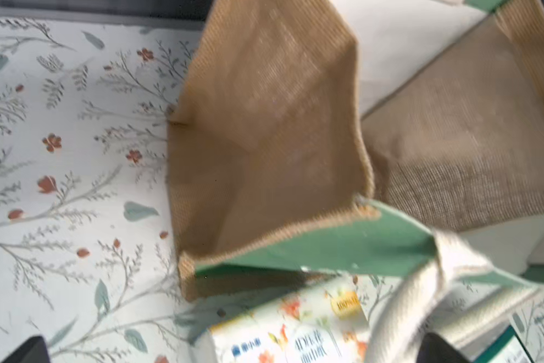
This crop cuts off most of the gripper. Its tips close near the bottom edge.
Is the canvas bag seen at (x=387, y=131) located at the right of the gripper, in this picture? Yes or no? Yes.
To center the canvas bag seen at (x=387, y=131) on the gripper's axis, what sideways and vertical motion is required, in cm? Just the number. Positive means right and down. [15.9, 7.2]
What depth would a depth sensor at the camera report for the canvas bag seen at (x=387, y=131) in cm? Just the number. 37.6
